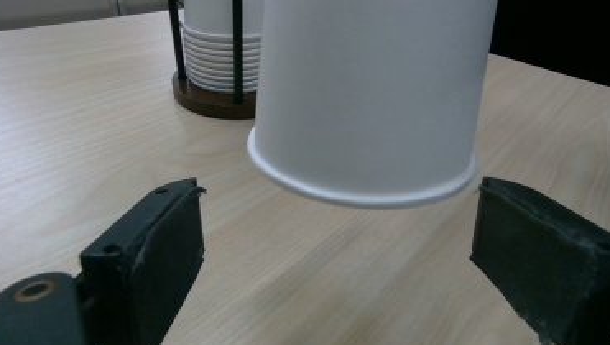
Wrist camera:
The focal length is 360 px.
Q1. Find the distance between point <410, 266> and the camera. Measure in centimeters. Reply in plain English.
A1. The range from the camera to point <410, 266> is 17.5 centimeters.

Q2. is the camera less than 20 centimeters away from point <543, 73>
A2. no

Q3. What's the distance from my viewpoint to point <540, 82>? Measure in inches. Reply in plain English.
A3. Point <540, 82> is at a depth of 15.2 inches.

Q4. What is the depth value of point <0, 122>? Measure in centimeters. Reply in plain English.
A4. Measured from the camera, point <0, 122> is 24.8 centimeters away.

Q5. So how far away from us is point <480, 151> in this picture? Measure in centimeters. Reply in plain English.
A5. Point <480, 151> has a depth from the camera of 26.6 centimeters.

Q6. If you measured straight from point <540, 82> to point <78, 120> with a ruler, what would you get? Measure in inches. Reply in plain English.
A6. Taking depth into account, point <540, 82> and point <78, 120> are 17.6 inches apart.

